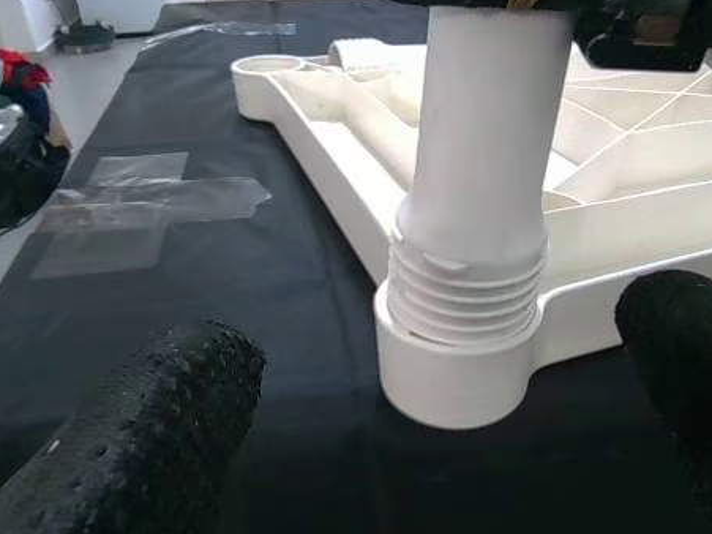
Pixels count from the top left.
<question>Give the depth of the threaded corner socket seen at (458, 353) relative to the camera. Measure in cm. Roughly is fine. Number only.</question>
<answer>21</answer>
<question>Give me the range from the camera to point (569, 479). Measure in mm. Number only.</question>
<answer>240</answer>
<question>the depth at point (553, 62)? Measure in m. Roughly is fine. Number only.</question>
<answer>0.16</answer>
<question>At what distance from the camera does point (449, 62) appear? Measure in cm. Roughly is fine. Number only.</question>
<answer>17</answer>
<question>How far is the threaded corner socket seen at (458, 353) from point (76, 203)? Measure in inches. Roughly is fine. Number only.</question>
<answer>13</answer>
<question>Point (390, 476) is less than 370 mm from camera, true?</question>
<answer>Yes.</answer>
